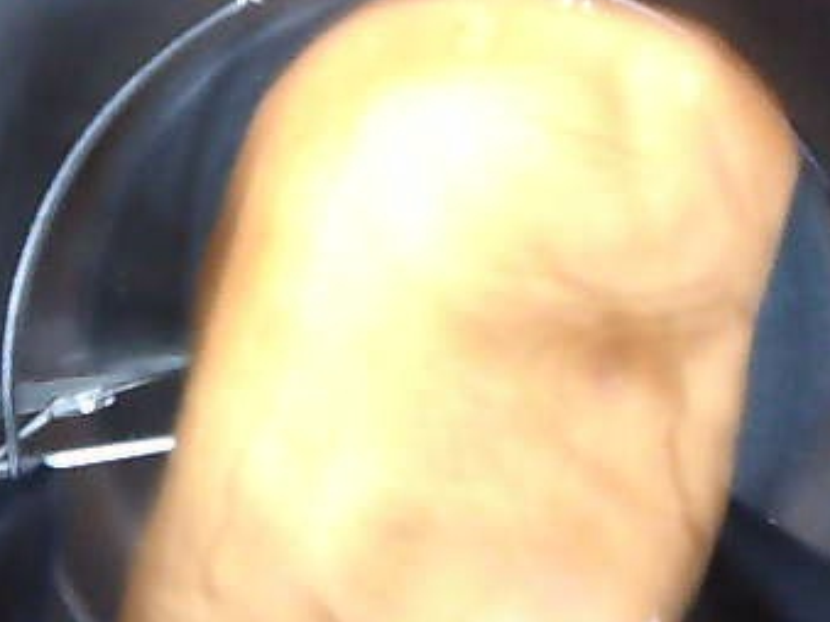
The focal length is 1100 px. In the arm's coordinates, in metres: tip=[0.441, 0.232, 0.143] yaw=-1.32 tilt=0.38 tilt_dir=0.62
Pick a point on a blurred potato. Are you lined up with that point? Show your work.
Blurred potato: pixel (449, 402)
Going straight down, the gripper lands at: (356, 494)
Error right in the picture ≈ 0.011 m
Error up in the picture ≈ 0.016 m
Picture right, in the arm's axes = (cos(yaw), sin(yaw)) = (cos(-1.32), sin(-1.32)) = (0.248, -0.969)
Picture up, in the arm's axes = (-sin(yaw), cos(yaw)) = (0.969, 0.248)
Move = error right × picture right + error up × picture up = 0.011 × (0.248, -0.969) + 0.016 × (0.969, 0.248) = (0.018, -0.007) m
Goal = tip + move = (0.441, 0.232) + (0.018, -0.007) = (0.459, 0.225) m
Length of the move = √(0.018² + (-0.007)²) = 0.019 m
Lined up (within 0.02 m)? 0.019 < 0.02, so yes
